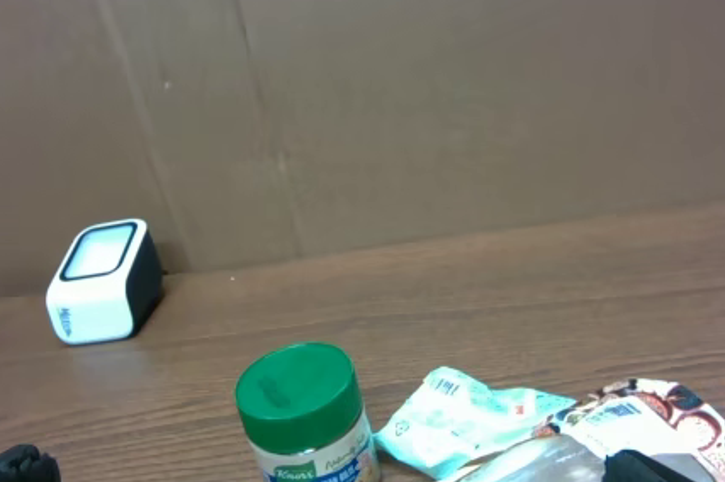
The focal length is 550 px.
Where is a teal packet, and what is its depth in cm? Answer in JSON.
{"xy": [464, 420], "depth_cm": 32.7}
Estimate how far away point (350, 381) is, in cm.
28.3
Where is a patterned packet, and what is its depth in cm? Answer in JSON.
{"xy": [702, 438], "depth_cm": 23.7}
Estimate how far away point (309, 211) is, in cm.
63.5
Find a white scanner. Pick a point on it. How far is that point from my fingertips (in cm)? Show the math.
Where the fingertips would meet: at (338, 476), depth ≈ 9.5 cm
White scanner: at (104, 280), depth ≈ 54.9 cm
Ahead = object depth − fingertip depth = 54.9 − 9.5 = 45.4 cm
Right of the fingertips ≈ -23.5 cm
Down from the fingertips ≈ -2.8 cm
Total distance = √(ahead² + right² + down²) = √(45.4² + (-23.5)² + (-2.8)²) = 51.2 cm
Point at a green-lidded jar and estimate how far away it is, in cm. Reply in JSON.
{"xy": [297, 430], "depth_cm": 27.0}
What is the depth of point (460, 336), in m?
0.44
